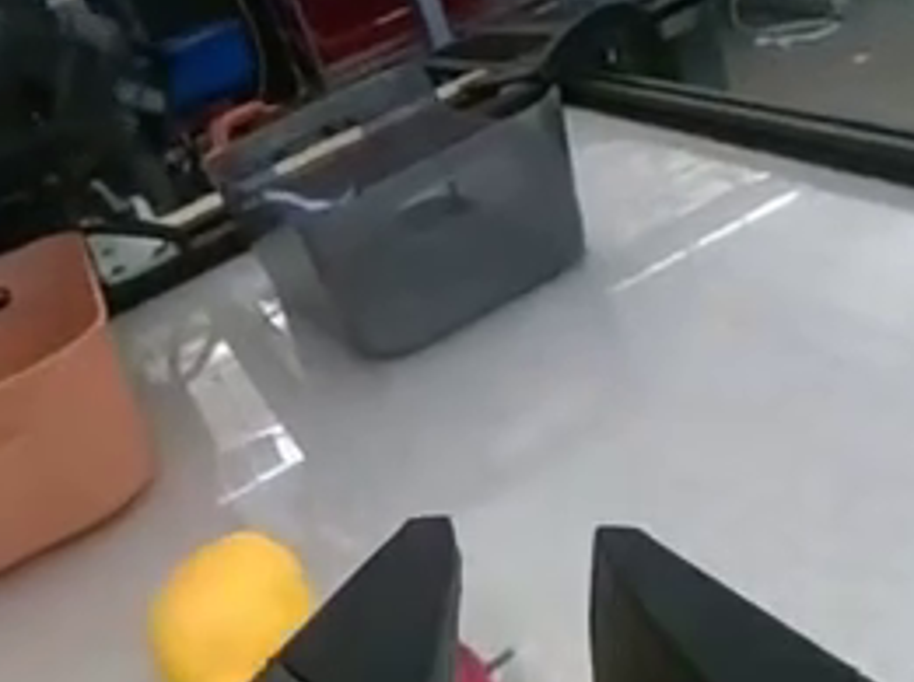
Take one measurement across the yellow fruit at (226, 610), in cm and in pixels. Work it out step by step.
Actual size ≈ 5.0 cm
Endpoints: (163, 674), (286, 551)
Apparent size = √((286 − 163)² + (674 − 551)²) = 174 px
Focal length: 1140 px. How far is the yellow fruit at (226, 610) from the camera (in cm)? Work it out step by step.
Depth = focal length × actual size / apparent size = 1140 × 5.0 / 174 = 32.8 cm
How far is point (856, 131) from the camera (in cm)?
53.2
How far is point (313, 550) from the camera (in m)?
0.407
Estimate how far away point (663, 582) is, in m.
0.090
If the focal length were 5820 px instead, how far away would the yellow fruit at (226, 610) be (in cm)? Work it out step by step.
Depth = focal length × actual size / apparent size = 5820 × 5.0 / 174 = 167.2 cm
